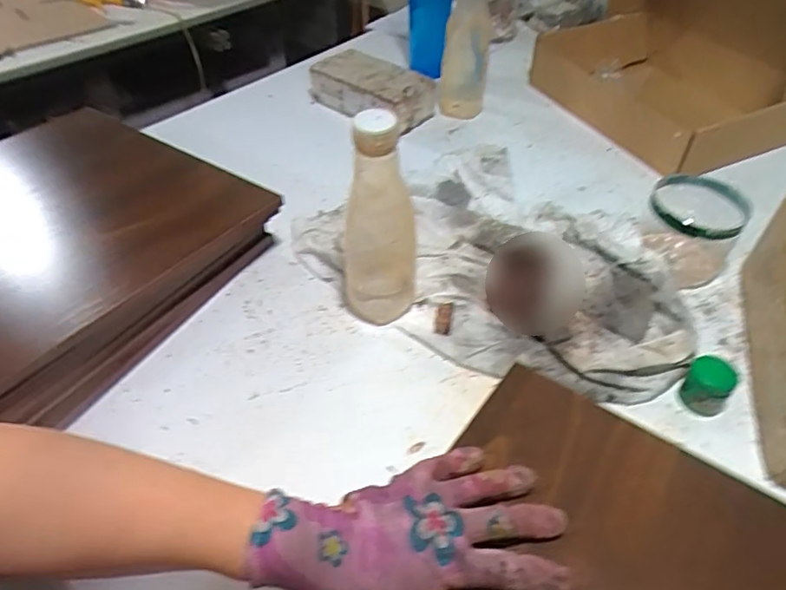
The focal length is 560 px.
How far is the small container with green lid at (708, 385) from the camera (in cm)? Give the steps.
Endpoints: (722, 358), (694, 413)
Physical size: about 5.8 cm
Size in the image = sqrt((722 - 694)^2 + (413 - 358)^2) = 62 px
Depth = focal length * physical size / size in the image = 560 * 5.8 / 62 = 52.4 cm
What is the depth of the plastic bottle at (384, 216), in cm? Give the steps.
Endpoints: (380, 108), (378, 325)
Physical size: about 21.8 cm
Size in the image = sqrt((380 - 378)^2 + (325 - 108)^2) = 217 px
Depth = focal length * physical size / size in the image = 560 * 21.8 / 217 = 56.3 cm
